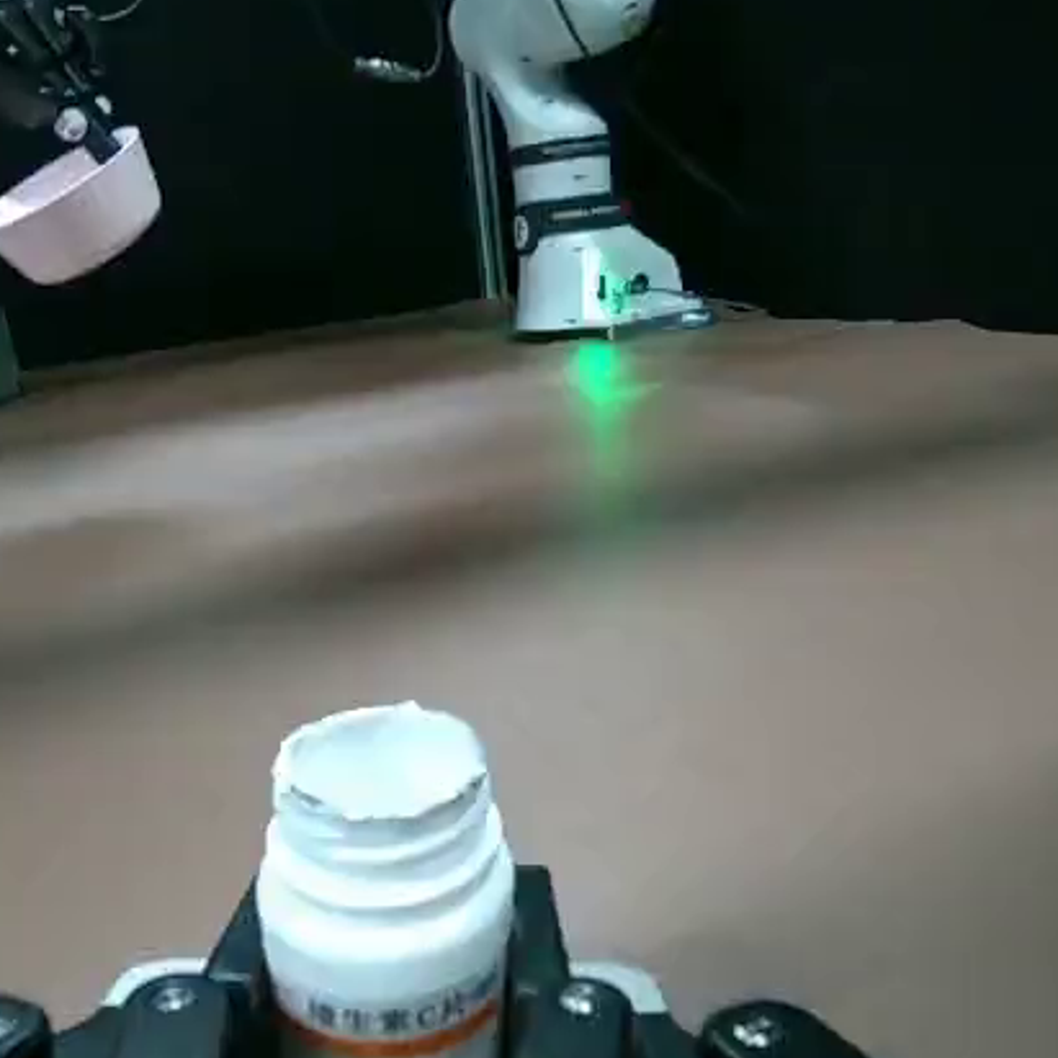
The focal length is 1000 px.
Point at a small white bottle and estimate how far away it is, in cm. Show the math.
Location: (384, 886)
Endpoints: (263, 931), (502, 953)
Size in the image = √((502 − 263)² + (953 − 931)²) = 240 px
Real size ≈ 3.0 cm
Depth = focal length × real size / size in the image = 1000 × 3.0 / 240 = 12.5 cm
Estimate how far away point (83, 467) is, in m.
0.748
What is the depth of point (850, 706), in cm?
27.9
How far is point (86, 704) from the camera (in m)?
0.343
